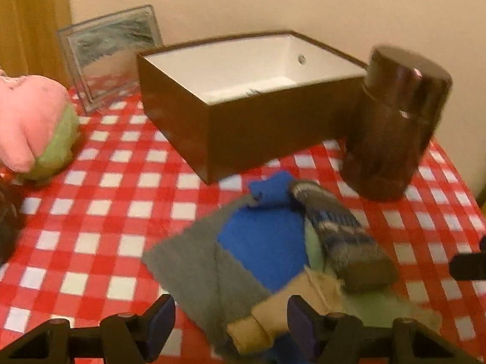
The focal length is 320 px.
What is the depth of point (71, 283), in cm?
30.1
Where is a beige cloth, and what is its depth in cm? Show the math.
Location: (255, 333)
Opposite edges: (231, 336), (338, 281)
Apparent span = √((338 − 231)² + (336 − 281)²) = 120 px
Real span ≈ 10.0 cm
Distance from the camera = focal length × real span ÷ apparent span = 320 × 10.0 ÷ 120 = 26.7 cm
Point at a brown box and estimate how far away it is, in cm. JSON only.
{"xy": [236, 102], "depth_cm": 33.5}
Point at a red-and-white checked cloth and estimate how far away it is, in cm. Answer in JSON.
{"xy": [128, 192], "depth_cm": 39.5}
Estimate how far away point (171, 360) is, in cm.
25.6
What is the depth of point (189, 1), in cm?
54.2
